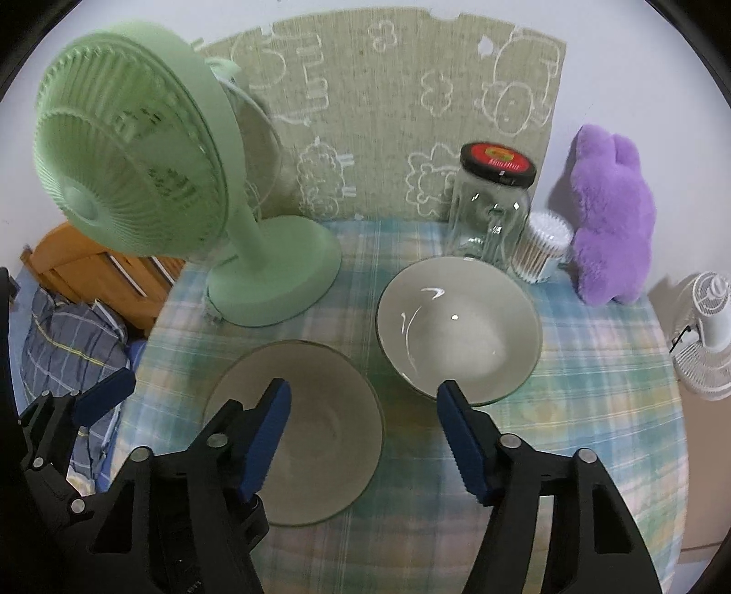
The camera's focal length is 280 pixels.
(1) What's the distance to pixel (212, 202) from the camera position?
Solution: ~0.139 metres
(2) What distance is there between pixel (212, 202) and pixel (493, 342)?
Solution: ~0.235 metres
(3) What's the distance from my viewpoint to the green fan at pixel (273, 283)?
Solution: ~0.294 metres
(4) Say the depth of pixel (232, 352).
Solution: ~0.270 metres
